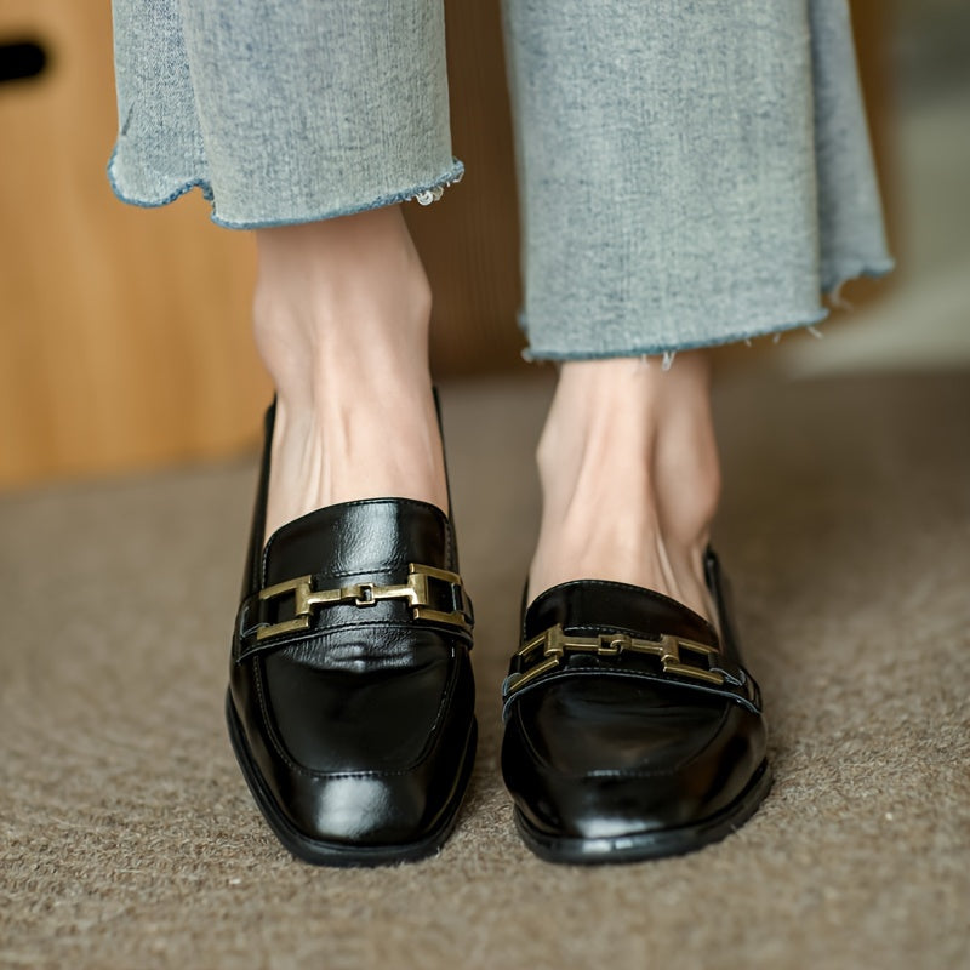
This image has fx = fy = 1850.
### narrower than 4 centimetres, the black leather shoe at (353,680)?
A) Yes
B) No
B

### How long is the gold metal buckle at (615,648) please?
A) 7.5 centimetres
B) 12.6 centimetres
C) 34.7 centimetres
D) 20.9 centimetres
A

### For this image, determine the depth of the black leather shoe at (353,680).
A) 131.3 centimetres
B) 251.9 centimetres
C) 68.4 centimetres
C

